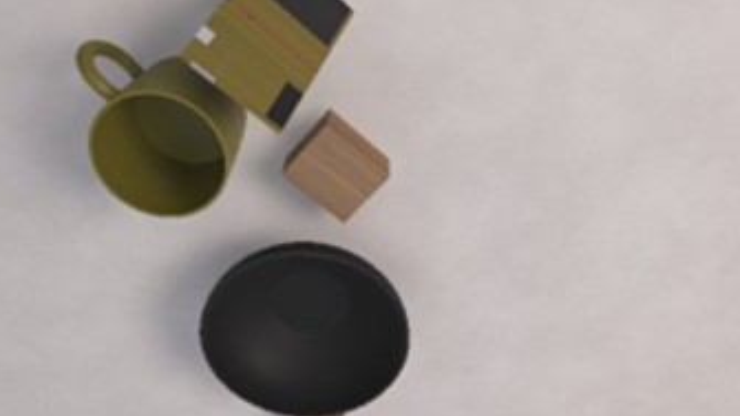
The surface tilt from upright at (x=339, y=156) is 89°.
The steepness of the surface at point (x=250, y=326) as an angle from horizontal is 33°.
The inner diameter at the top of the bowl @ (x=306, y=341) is 0.16 m.
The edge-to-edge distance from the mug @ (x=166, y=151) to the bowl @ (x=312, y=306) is 0.06 m.
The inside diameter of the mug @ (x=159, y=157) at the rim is 0.08 m.
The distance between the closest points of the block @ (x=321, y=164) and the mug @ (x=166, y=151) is 0.03 m.
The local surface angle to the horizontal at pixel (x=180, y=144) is 1°.
